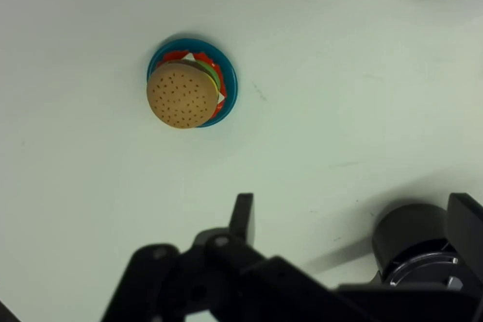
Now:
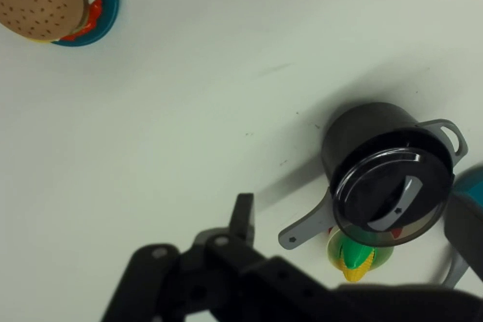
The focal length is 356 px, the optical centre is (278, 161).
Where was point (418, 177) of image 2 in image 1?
[459, 278]
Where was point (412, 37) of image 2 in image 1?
[463, 156]
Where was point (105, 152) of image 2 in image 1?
[192, 208]
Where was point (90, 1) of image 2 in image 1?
[218, 102]
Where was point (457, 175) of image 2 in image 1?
out of view
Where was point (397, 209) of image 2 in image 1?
hidden
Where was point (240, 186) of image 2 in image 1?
[297, 251]
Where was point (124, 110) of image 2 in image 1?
[216, 179]
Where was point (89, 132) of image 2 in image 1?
[183, 191]
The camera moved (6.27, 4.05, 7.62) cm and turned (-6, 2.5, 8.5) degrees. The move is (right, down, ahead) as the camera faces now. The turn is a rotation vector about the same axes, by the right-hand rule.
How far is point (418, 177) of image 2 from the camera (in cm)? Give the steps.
Match in image 1: (459, 278)
Lens distortion: small
With the camera's turn undone = (459, 278) rotated by (6, -2.5, -8.5) degrees = (448, 211)
Disparity in y = 211 - 177 = 34 px
Pixels from centre = 211 - 161 = 50 px
Depth = (focal length * move down - pixels from centre * move ahead) / disparity = (356 * 4.05 - 50 * 7.62) / 34 = (1441.8 - 381) / 34 = 1060.8 / 34 = 31.2 cm
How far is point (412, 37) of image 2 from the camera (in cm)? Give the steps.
Match in image 1: (463, 156)
Lens distortion: small
With the camera's turn undone = (463, 156) rotated by (6, -2.5, -8.5) degrees = (440, 93)
Disparity in y = 93 - 37 = 56 px
Pixels from centre = 93 - 161 = -68 px
Depth = (focal length * move down - pixels from centre * move ahead) / disparity = (356 * 4.05 - (-68) * 7.62) / 56 = (1441.8 - (-518.16)) / 56 = 1959.96 / 56 = 35.0 cm
